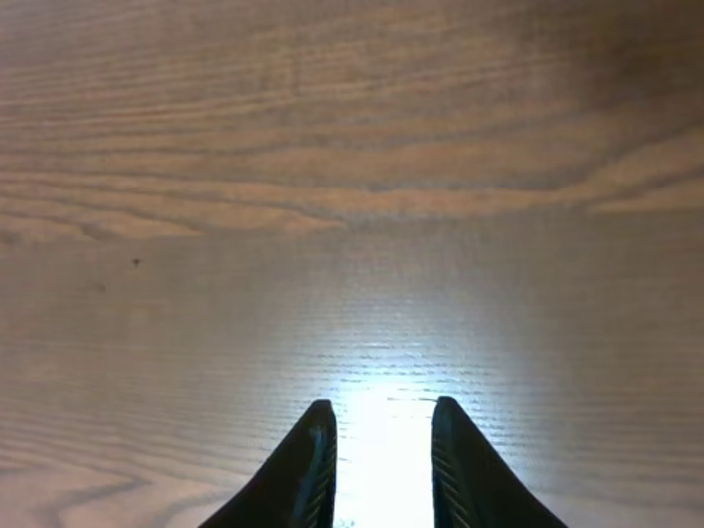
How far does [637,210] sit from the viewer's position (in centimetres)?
24.5

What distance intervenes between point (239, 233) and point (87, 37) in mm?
187

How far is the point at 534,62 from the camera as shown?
0.843 feet

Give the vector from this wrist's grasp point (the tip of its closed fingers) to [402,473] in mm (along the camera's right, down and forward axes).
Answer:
(26, 97, 202)

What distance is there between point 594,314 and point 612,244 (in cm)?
4.0

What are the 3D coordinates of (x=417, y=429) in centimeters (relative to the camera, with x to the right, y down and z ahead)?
(4.1, 10.2, 29.2)

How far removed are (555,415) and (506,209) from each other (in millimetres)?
122

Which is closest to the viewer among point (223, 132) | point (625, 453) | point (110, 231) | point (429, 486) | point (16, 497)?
point (625, 453)

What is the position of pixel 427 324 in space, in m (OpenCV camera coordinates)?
(0.046, 0.037, 0.285)

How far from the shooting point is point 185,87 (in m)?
0.33

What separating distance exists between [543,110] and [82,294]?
344 millimetres

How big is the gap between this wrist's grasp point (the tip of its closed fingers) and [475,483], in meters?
0.04

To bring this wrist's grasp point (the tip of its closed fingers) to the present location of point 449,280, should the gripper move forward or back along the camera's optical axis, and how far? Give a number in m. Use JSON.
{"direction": "forward", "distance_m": 0.185}

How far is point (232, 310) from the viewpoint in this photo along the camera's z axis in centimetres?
32.8

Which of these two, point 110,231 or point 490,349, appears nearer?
point 490,349

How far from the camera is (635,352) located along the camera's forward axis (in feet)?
0.82

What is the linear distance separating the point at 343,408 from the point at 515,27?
25.0cm

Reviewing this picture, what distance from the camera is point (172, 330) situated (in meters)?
0.34

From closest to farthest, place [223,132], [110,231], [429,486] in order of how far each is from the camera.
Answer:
[429,486], [223,132], [110,231]

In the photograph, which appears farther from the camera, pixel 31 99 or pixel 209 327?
pixel 31 99

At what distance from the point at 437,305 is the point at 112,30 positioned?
29.9 cm

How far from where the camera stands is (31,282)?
384 mm

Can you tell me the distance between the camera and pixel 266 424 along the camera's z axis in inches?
12.80

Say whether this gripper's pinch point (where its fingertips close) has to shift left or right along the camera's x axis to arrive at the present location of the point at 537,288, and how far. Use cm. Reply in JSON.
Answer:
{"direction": "right", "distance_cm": 10.0}

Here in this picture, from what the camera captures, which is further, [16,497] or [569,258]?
[16,497]

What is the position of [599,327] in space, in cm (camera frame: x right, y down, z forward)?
(13.7, 3.6, 25.5)

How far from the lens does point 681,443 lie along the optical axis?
9.64 inches
